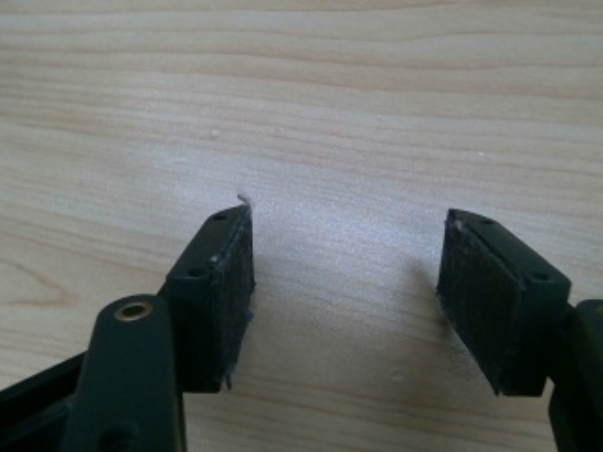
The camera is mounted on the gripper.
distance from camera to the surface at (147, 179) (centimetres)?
12.2 centimetres

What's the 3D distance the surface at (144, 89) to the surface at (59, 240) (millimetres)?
55 millimetres

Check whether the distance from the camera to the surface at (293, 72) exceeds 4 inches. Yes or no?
Yes

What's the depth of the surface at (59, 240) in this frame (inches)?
4.5 inches

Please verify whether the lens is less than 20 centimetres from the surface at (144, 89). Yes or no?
Yes

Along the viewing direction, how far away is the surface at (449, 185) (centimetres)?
12.2 centimetres

